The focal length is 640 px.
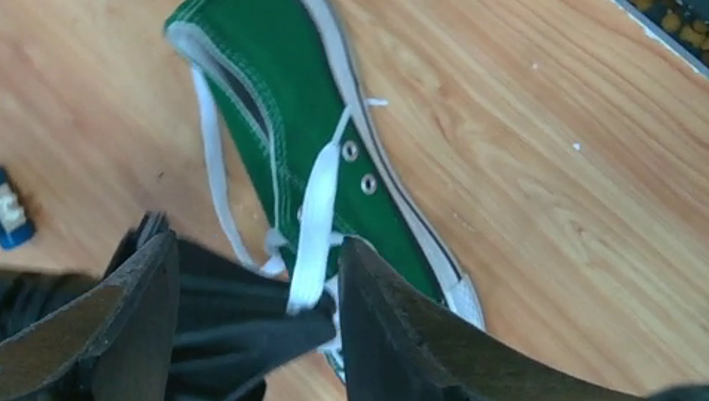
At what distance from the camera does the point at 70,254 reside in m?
0.469

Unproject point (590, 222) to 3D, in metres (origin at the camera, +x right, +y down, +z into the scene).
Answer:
(0.103, 0.009, 0.304)

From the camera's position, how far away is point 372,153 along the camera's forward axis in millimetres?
304

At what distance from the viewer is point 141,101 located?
0.373 m

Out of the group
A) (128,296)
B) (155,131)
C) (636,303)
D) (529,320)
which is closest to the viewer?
(128,296)

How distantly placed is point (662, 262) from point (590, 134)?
0.214 feet

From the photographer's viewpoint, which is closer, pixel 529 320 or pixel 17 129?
pixel 529 320

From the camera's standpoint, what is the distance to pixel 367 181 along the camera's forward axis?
0.294m

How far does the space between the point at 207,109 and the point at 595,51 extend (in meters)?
0.199

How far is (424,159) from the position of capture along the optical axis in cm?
32.1

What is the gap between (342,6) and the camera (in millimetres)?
301

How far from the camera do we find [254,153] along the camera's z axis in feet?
0.953

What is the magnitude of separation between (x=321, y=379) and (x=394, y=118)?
0.189 m

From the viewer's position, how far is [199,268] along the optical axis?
0.247 metres

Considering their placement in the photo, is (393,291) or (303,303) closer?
(393,291)

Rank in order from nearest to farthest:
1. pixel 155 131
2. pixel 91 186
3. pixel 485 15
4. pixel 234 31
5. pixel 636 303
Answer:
pixel 234 31 → pixel 485 15 → pixel 636 303 → pixel 155 131 → pixel 91 186

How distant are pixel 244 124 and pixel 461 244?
12.6 centimetres

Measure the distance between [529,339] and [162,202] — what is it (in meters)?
0.230

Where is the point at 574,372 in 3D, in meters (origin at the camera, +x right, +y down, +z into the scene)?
(0.108, 0.085, 0.342)

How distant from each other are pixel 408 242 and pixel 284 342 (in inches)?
3.59

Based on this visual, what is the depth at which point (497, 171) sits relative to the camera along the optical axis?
30.9cm

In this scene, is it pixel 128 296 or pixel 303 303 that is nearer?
pixel 128 296

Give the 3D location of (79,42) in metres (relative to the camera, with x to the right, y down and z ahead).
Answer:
(-0.169, -0.097, 0.372)
